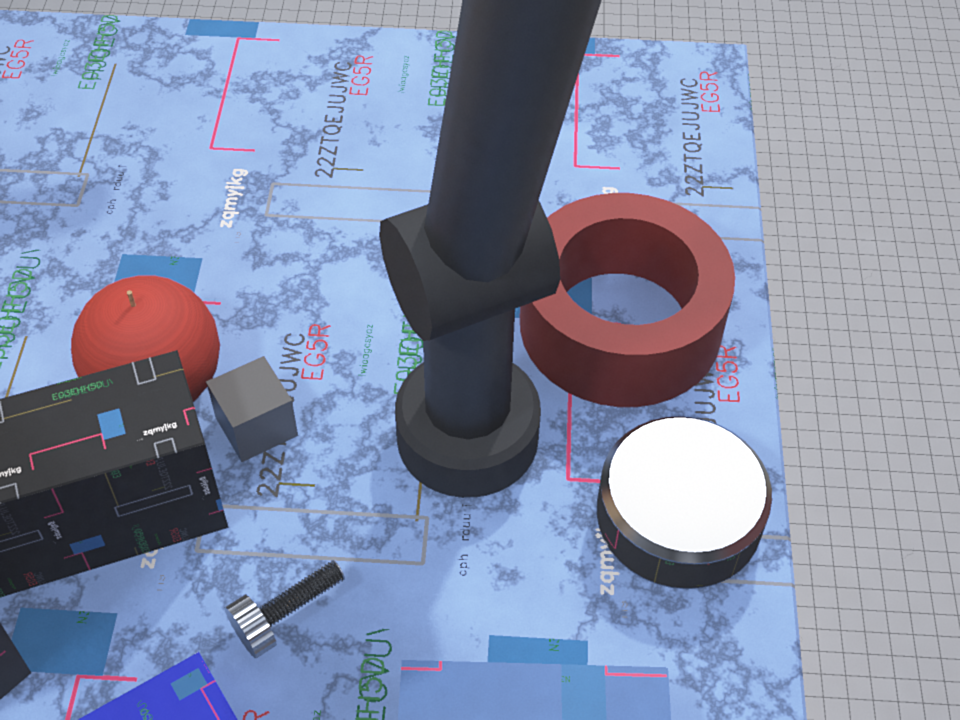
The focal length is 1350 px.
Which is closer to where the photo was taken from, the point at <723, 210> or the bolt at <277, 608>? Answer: the bolt at <277, 608>
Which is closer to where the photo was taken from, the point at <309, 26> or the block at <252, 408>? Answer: the block at <252, 408>
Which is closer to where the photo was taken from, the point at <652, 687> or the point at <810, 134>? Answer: the point at <652, 687>
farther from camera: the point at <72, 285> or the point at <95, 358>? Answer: the point at <72, 285>
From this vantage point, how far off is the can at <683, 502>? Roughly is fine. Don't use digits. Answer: sixty-six centimetres
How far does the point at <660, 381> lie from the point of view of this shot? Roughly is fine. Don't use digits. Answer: seventy-two centimetres
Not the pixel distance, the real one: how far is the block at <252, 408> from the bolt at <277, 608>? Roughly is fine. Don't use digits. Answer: eleven centimetres
